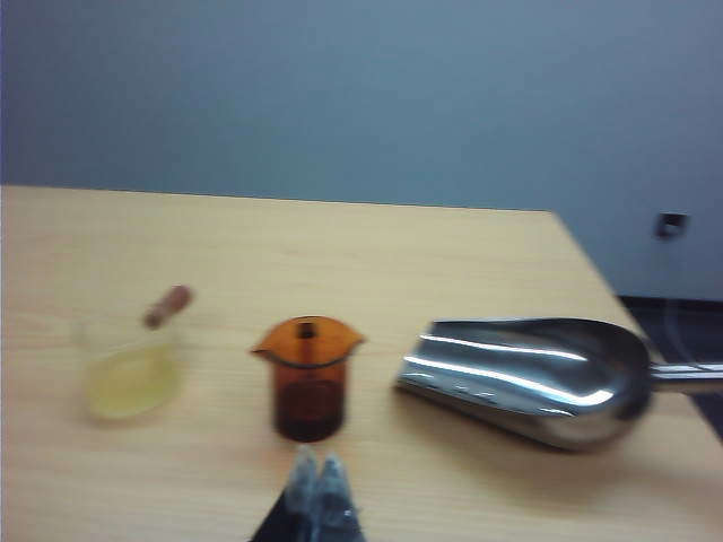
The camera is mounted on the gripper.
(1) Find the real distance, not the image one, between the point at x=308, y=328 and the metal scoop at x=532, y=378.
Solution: 6.3 in
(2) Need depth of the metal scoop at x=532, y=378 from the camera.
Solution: 14.3 in
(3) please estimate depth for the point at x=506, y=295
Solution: 20.4 in
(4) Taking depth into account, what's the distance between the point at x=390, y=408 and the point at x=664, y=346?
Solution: 72.8 in
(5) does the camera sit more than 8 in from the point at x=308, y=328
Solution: yep
